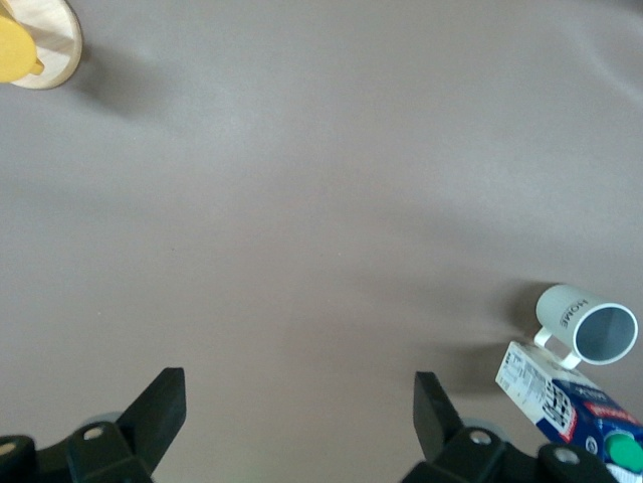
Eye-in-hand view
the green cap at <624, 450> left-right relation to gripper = right
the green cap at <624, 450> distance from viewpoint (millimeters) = 409
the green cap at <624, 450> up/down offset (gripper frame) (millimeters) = down 174
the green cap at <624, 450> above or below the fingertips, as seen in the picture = below
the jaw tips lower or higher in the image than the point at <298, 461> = higher
